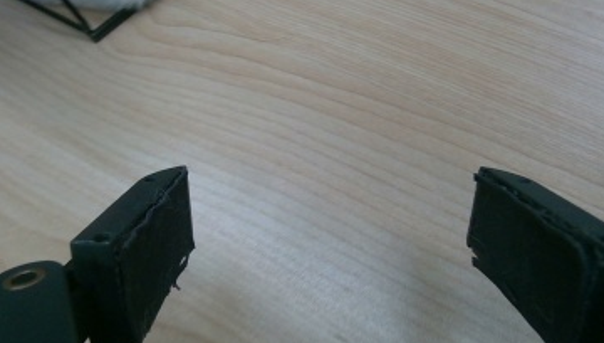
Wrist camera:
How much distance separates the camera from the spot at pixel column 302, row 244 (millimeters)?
126 millimeters

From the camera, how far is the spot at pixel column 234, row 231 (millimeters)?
129 millimeters

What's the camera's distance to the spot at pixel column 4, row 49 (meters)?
0.178 meters

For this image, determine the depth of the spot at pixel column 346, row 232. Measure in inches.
5.0 inches

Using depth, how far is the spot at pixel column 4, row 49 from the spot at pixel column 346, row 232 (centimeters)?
19.1 centimeters

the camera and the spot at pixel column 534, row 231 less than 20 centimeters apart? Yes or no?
yes

